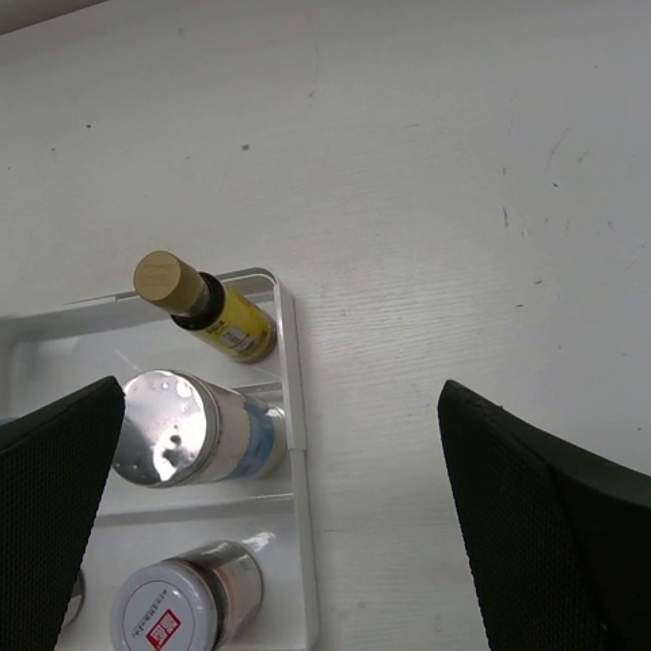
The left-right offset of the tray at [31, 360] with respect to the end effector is 23.3 cm to the left.
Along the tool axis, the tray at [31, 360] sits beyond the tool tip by 19.3 cm.
